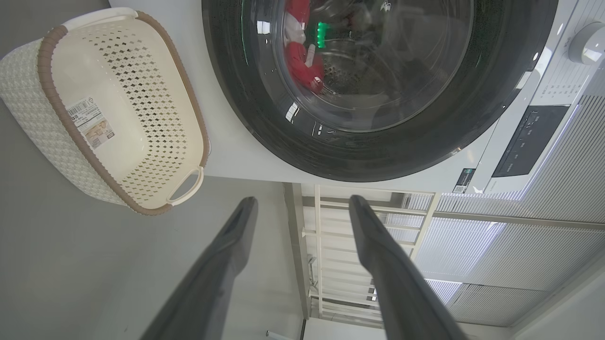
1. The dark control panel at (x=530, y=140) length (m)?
Based on the photo, the length of the dark control panel at (x=530, y=140) is estimated at 0.147 metres.
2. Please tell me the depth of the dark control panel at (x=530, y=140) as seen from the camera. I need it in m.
Along the camera's viewing axis, the dark control panel at (x=530, y=140) is 0.407 metres out.
